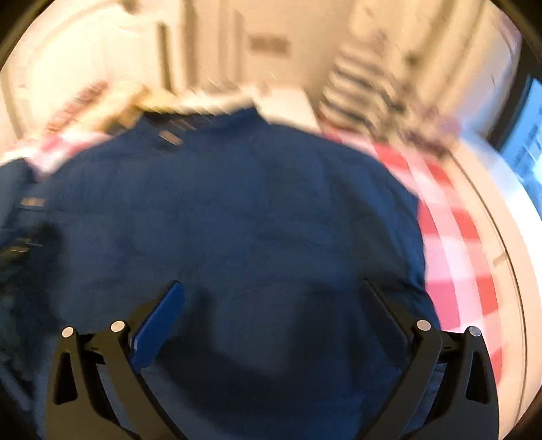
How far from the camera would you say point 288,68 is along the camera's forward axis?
731 millimetres

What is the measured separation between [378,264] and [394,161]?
0.725ft

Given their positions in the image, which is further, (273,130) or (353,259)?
(273,130)

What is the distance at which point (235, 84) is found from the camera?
78.7 cm

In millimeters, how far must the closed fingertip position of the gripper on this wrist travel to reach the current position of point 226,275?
34

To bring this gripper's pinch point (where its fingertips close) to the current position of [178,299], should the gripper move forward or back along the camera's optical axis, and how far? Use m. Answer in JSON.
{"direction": "back", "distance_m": 0.031}

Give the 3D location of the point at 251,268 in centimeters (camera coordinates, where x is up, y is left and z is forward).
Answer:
(-3.1, 1.4, 14.2)

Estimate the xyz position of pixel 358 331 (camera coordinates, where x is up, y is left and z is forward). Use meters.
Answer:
(-0.070, -0.056, 0.114)

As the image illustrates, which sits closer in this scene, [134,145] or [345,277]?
[345,277]

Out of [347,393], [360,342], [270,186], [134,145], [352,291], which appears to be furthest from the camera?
[134,145]

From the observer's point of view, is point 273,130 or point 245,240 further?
point 273,130

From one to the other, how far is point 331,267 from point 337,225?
0.130ft

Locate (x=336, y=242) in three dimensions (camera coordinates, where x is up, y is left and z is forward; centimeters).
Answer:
(-1.4, -5.0, 15.7)

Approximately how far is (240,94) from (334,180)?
0.73m

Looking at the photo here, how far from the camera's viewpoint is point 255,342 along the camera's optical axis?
11.1cm

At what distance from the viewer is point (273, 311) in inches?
4.87

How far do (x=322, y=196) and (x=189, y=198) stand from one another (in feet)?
0.40

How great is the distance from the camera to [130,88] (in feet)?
2.08

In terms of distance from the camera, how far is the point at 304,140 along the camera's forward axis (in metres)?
0.23

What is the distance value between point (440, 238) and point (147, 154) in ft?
1.24

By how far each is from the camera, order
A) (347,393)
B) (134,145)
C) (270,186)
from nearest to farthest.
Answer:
(347,393) < (270,186) < (134,145)

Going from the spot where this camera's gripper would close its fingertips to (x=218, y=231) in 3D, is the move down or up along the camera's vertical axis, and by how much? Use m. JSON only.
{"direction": "up", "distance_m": 0.031}

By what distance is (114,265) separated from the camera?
0.445ft

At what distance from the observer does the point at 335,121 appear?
61.5cm

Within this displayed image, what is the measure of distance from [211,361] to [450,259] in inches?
10.59

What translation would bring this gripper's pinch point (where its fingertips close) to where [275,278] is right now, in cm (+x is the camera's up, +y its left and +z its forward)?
(0.0, -0.1, 0.9)

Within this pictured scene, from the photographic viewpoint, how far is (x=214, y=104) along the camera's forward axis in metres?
0.65
